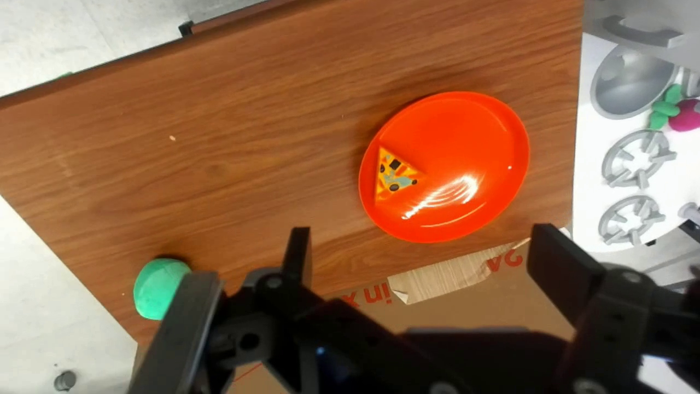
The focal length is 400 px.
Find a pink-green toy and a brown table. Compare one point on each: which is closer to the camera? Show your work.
Pink-green toy: at (682, 116), depth ≈ 82.5 cm
Brown table: at (230, 120), depth ≈ 39.3 cm
Comparison: 39.3 < 82.5
Closer to the camera: brown table
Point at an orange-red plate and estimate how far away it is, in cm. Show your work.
Pixel: (465, 131)
Opposite edges: (363, 207), (524, 127)
Apparent size = √((524 - 363)² + (207 - 127)²) = 180 px
Actual size ≈ 19.1 cm
Depth = focal length · actual size / apparent size = 400 · 19.1 / 180 = 42.4 cm
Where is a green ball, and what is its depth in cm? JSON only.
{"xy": [156, 292], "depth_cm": 43.0}
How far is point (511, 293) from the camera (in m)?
0.548
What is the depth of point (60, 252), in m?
0.444
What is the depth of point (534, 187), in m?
0.499
